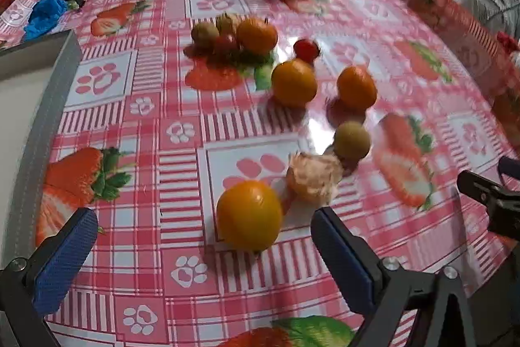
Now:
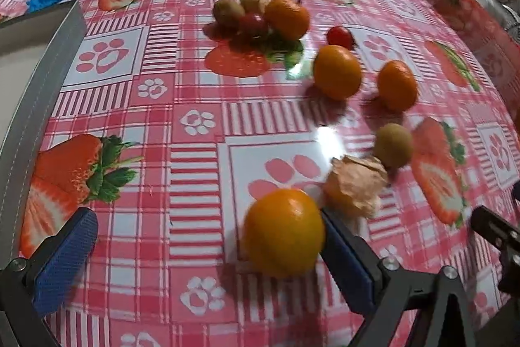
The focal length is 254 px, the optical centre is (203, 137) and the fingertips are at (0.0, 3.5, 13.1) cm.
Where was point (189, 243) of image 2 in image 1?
[176, 229]
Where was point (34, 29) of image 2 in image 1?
[34, 56]
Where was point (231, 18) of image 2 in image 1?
[208, 40]
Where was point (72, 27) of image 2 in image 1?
[69, 54]
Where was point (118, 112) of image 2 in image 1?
[114, 127]
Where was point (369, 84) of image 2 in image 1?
[332, 88]
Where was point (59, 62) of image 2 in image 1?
[61, 86]
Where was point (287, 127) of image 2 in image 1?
[256, 131]
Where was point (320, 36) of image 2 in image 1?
[289, 48]
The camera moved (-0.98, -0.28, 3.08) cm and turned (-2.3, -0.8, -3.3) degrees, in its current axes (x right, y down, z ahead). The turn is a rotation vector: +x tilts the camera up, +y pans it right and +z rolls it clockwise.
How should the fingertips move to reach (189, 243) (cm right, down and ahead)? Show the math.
Same point in image 1: (176, 229)
Lens distortion: small
Without the rotation = (176, 229) rotated by (2.3, 0.8, 3.3) degrees = (175, 216)
Disparity in y = 216 - 243 = -27 px
Pixels from centre = 216 - 137 = 79 px
Depth = (focal length * move down - pixels from centre * move ahead) / disparity = (254 * (-0.28) - 79 * 3.08) / (-27) = (-71.12 - 243.32) / (-27) = -314.44 / (-27) = 11.6 cm
Right of the camera: about -0.7 cm
Down from the camera: about 5.1 cm
From the fingertips = (right, down, depth) - fingertips = (-0.7, 5.1, 11.6) - (0.0, 3.5, 13.1) = (-0.7, 1.6, -1.5) cm
Is that point where the fingertips would close? maybe
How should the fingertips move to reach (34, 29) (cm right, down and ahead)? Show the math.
Same point in image 1: (34, 56)
Lens distortion: too large to triangulate
Depth by eye: about 20.3 cm
Right of the camera: about -17.4 cm
Down from the camera: about -11.1 cm
From the fingertips = (right, down, depth) - fingertips = (-17.4, -11.1, 20.3) - (0.0, 3.5, 13.1) = (-17.4, -14.6, 7.2) cm
Is that point where the fingertips would close? no
